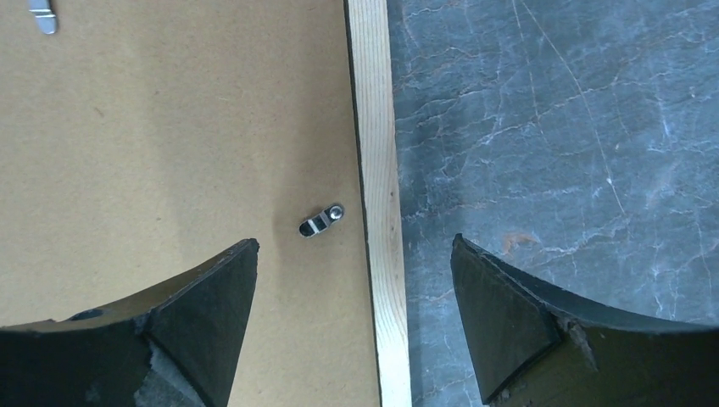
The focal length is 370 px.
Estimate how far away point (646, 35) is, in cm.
16.5
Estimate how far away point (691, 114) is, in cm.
17.4
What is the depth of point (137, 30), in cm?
15.2
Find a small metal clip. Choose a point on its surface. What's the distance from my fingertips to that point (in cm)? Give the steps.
Where the fingertips would meet: pixel (353, 246), depth ~ 15.0 cm
Small metal clip: pixel (315, 225), depth ~ 17.3 cm
Ahead = object depth - fingertip depth = 17.3 - 15.0 = 2.3 cm
Right of the fingertips ~ -1.8 cm
Down from the fingertips ~ -0.7 cm
Straight-line distance = sqrt(ahead**2 + right**2 + down**2) = sqrt(2.3**2 + (-1.8)**2 + (-0.7)**2) = 3.0 cm
